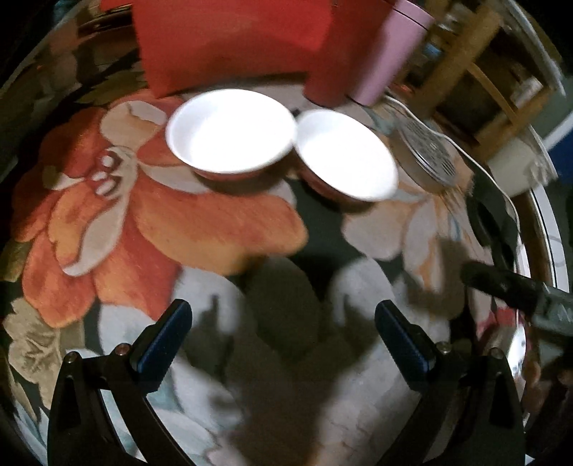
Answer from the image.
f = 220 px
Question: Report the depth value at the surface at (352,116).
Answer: About 29.4 cm from the camera.

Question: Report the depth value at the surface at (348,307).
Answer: About 18.5 cm from the camera.

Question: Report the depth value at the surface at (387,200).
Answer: About 24.4 cm from the camera.

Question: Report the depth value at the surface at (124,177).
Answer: About 16.9 cm from the camera.

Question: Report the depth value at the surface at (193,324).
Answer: About 14.8 cm from the camera.

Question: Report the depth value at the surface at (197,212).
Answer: About 17.9 cm from the camera.

